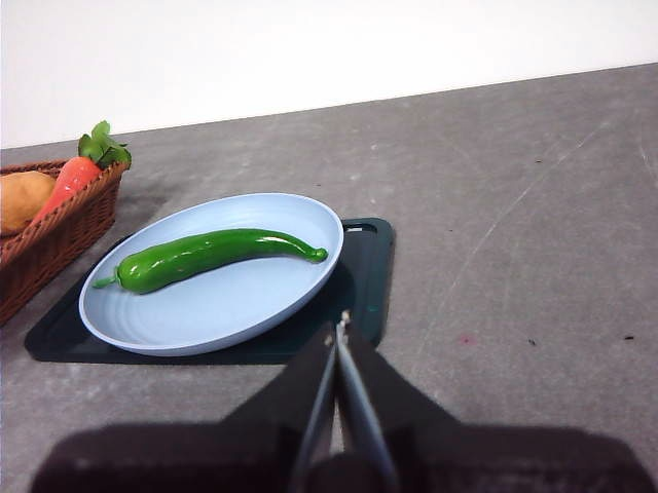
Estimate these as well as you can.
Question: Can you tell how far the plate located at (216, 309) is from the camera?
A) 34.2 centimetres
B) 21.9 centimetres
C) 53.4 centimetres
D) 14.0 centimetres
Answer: A

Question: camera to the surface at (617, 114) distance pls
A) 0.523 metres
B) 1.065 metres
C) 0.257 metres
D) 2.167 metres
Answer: A

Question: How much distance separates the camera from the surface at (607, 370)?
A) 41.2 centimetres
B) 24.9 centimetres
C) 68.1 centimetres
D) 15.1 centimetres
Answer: B

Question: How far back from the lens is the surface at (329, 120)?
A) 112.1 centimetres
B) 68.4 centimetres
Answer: B

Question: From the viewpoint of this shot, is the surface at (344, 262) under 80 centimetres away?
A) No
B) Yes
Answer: B

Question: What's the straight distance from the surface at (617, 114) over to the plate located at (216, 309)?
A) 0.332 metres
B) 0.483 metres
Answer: B

